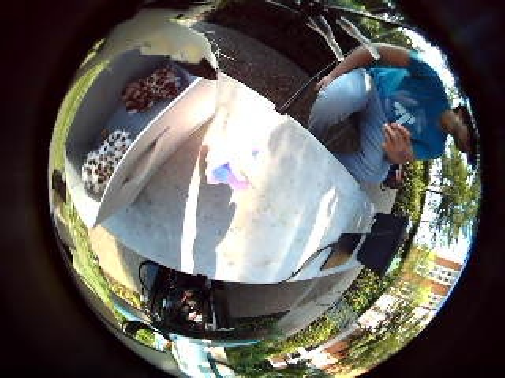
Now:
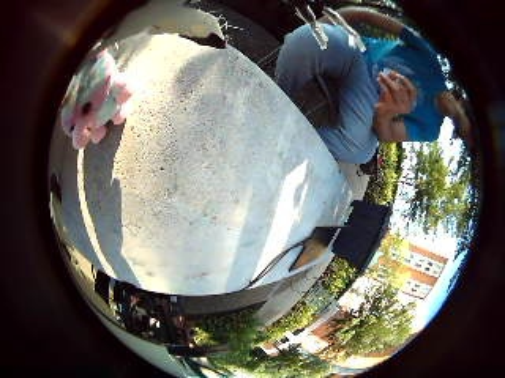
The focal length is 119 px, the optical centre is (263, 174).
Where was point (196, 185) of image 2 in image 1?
[279, 204]
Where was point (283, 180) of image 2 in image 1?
[320, 200]
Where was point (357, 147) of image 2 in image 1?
[373, 171]
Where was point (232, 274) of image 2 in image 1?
[283, 265]
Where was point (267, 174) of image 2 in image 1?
[312, 196]
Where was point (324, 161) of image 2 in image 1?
[348, 184]
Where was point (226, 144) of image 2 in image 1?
[293, 181]
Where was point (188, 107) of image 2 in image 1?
[275, 163]
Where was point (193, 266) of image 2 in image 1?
[263, 256]
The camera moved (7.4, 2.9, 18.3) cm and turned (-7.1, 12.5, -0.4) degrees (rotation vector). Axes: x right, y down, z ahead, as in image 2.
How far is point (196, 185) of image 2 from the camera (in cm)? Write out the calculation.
Same point in image 1: (279, 204)
Lens distortion: too large to triangulate
Estimated depth ≈ 17.4 cm
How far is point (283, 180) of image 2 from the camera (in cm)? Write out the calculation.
Same point in image 1: (320, 200)
Lens distortion: small
With the camera's turn undone = (320, 200) rotated by (7.1, -12.5, 0.4) degrees = (290, 184)
Parallax in x = 290 - 283 = 7 px, too small to triangulate
Estimated depth ≈ 28.2 cm
